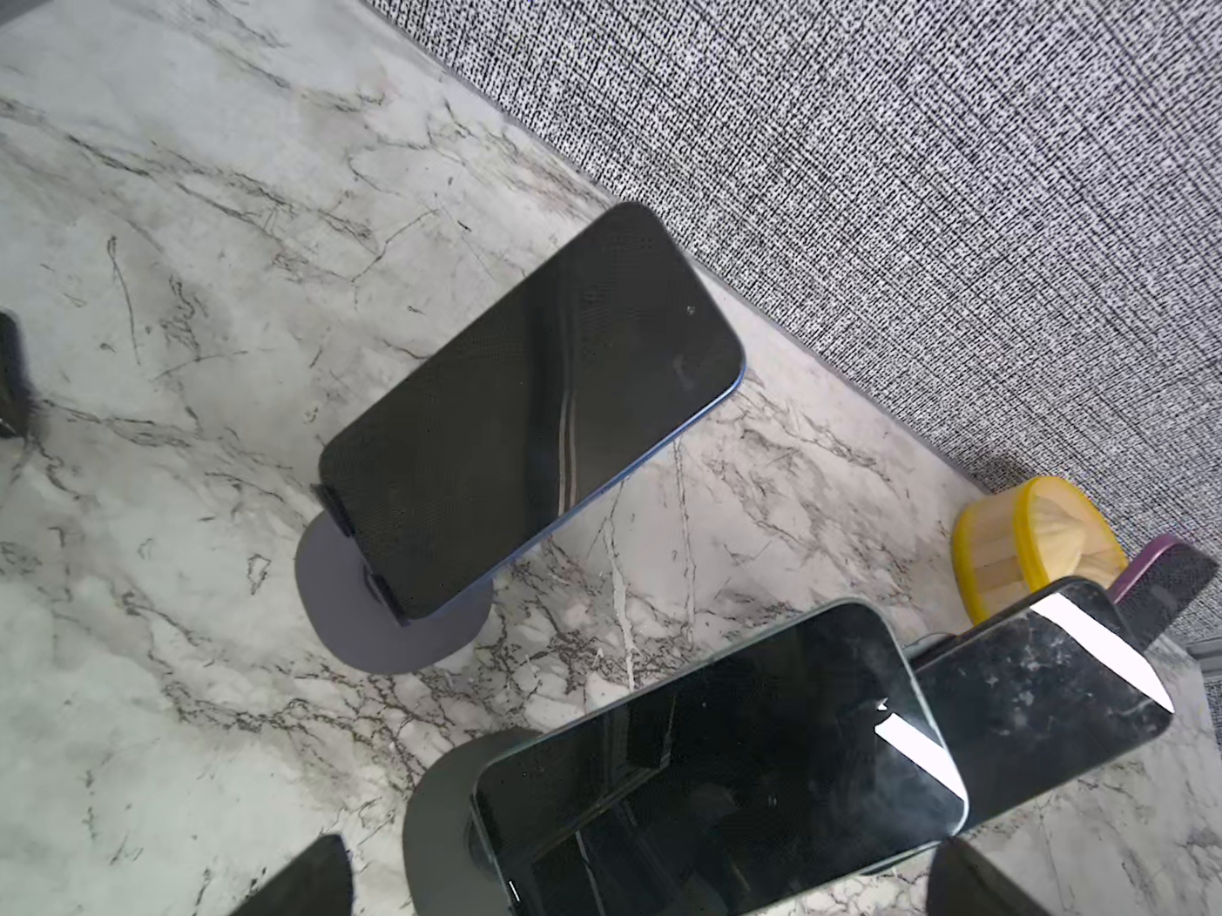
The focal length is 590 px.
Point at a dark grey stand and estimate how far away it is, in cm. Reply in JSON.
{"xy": [381, 643], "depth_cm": 25.4}
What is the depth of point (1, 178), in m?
0.241
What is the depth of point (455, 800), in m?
0.246
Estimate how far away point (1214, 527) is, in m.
0.582
